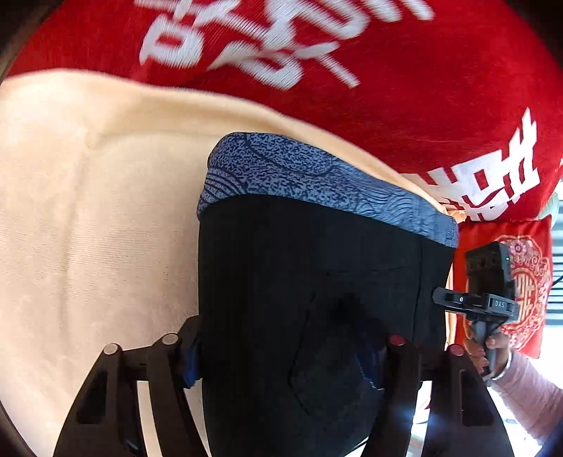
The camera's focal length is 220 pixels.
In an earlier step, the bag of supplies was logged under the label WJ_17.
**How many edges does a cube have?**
A cube has twelve edges.

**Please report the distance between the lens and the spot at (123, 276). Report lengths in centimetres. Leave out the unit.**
10.8

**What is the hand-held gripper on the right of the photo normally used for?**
It is normally used for grasping and moving objects.

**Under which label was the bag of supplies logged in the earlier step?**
The bag of supplies was logged under the label WJ_17.

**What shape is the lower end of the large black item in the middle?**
Rounded, narrowing downward

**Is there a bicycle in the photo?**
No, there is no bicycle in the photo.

